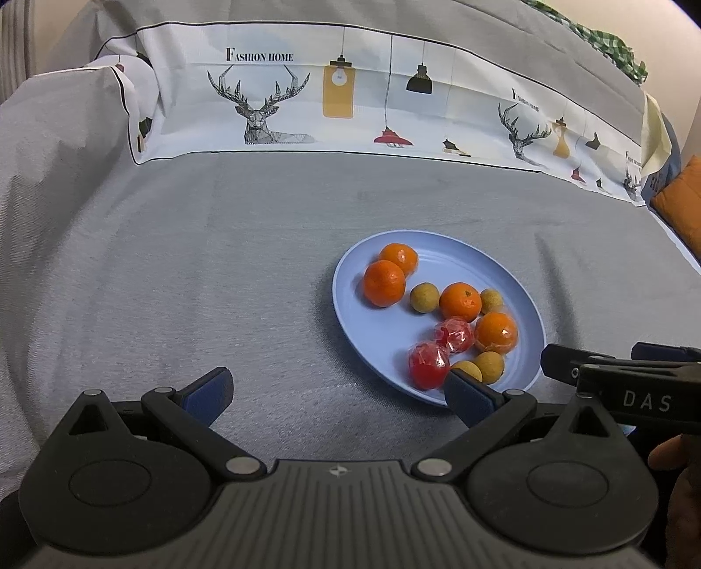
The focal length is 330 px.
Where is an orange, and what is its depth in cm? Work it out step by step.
Pixel: (383, 279)
Edge pixels: (384, 260), (384, 307)
Apparent span = 307 − 260 = 47 px
Real span ≈ 3.9 cm
Depth = focal length × real span / apparent span = 330 × 3.9 / 47 = 27.4 cm
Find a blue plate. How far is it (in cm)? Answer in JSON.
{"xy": [383, 335], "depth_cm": 26.1}
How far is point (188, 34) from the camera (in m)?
0.39
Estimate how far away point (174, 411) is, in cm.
7.9
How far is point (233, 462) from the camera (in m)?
0.06
